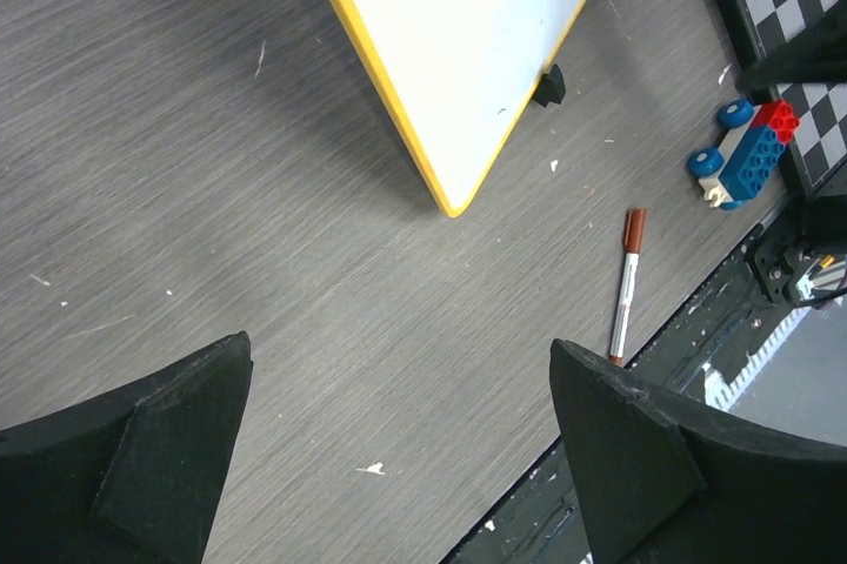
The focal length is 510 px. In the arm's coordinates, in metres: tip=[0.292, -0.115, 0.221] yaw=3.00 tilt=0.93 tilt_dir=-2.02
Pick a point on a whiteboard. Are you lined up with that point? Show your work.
Whiteboard: at (457, 55)
Where the gripper would land if lowered straight down: (284, 310)
Offset right in the picture ~ 0.068 m
Offset up in the picture ~ 0.136 m
Picture right, in the arm's axes = (cos(yaw), sin(yaw)) = (cos(3.00), sin(3.00)) = (-0.990, 0.141)
Picture up, in the arm's axes = (-sin(yaw), cos(yaw)) = (-0.141, -0.990)
Move = offset right * picture right + offset up * picture up = 0.068 * (-0.990, 0.141) + 0.136 * (-0.141, -0.990) = (-0.086, -0.125) m
Goal = tip + move = (0.292, -0.115) + (-0.086, -0.125) = (0.206, -0.240) m
Distance to move = sqrt((-0.086)**2 + (-0.125)**2) = 0.152 m
Lined up (within 0.02 m)? 0.152 >= 0.02, so no
